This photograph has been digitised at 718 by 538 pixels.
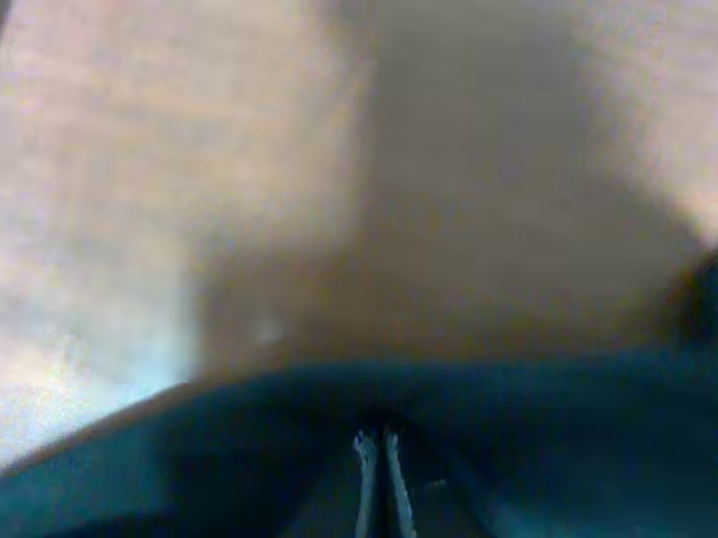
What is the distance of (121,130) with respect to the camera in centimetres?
9.7

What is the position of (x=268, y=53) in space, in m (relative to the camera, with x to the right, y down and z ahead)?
(-0.018, -0.043, 0.098)

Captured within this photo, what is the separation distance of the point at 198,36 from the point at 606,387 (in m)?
0.109

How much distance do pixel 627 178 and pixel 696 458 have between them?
6.1 centimetres

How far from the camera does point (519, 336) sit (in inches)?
3.95

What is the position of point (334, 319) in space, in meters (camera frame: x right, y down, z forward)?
(-0.005, 0.010, 0.098)

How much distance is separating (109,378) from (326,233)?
49 mm

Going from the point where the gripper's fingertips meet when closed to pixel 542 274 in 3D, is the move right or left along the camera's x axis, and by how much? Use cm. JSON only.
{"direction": "right", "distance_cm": 3.5}

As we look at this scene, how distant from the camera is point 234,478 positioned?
9.3 centimetres

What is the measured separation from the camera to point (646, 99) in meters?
0.102

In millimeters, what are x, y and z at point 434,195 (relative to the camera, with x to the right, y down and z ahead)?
(16, -15, 100)

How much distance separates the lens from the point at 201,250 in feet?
0.320

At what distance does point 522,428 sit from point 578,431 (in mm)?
12

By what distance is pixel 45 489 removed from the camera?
0.092 metres

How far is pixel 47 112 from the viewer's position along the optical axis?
9.6 cm

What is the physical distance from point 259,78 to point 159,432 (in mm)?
71

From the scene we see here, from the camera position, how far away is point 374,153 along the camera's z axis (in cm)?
9.9

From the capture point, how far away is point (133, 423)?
9.2 cm

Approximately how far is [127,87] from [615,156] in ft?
0.333

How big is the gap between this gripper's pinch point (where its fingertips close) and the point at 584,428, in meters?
0.042

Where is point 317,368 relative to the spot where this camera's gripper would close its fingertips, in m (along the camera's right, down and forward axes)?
(-0.012, -0.015, 0.000)
